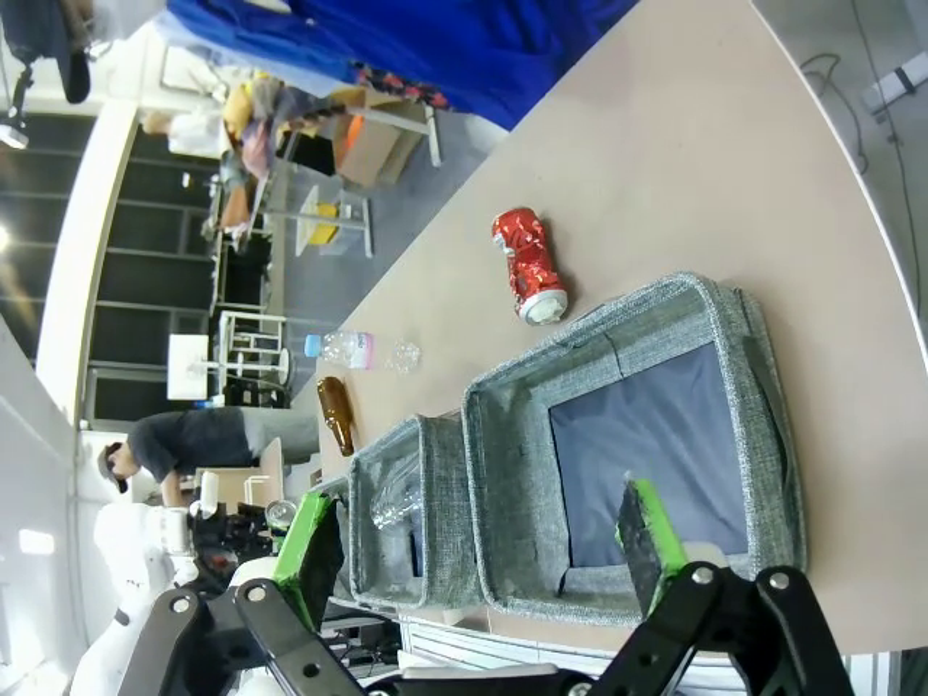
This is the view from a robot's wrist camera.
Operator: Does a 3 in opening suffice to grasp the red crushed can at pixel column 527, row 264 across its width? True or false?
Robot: true
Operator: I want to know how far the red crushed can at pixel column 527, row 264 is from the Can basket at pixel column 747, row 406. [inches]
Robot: 11.4
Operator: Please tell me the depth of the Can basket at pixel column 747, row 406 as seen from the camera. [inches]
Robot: 11.2
